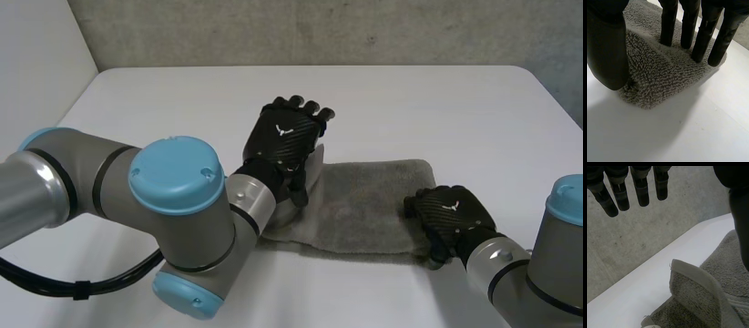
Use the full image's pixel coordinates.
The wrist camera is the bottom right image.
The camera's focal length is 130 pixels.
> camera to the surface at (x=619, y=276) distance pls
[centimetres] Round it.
60
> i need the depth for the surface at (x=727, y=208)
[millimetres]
1137
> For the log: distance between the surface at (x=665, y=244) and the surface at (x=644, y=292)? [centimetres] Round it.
42
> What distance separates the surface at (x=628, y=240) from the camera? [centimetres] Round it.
64
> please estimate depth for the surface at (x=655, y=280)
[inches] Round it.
15
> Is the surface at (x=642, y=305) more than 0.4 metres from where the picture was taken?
no
